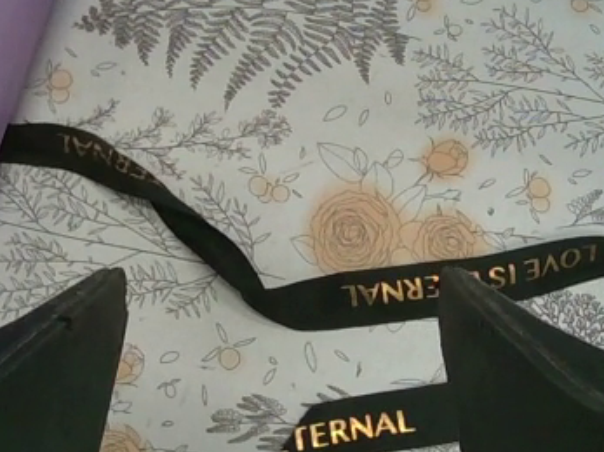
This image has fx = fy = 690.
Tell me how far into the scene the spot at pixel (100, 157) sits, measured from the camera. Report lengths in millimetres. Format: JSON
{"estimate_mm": 301}

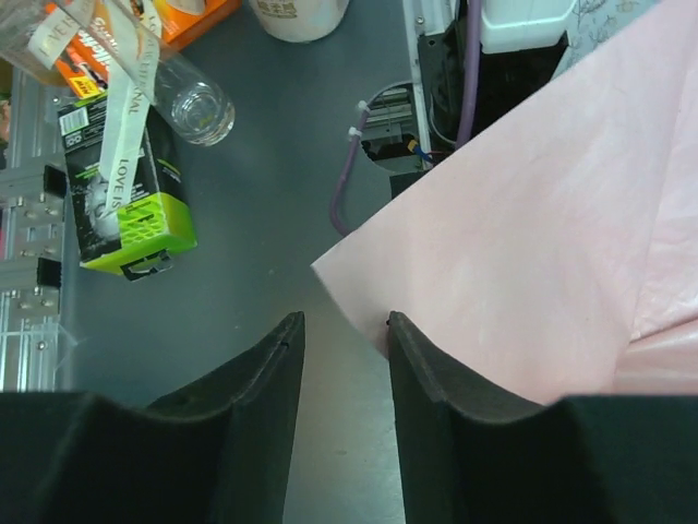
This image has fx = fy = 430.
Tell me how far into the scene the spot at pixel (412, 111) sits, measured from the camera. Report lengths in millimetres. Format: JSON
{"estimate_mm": 434}

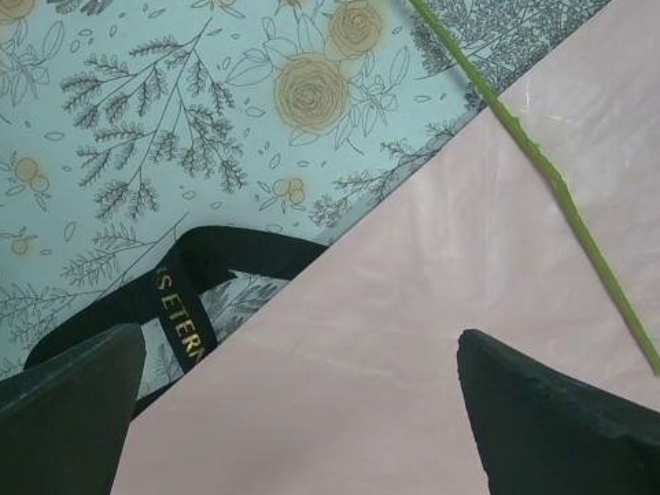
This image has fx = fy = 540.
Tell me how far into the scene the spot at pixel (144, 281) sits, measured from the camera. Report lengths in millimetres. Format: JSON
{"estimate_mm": 294}

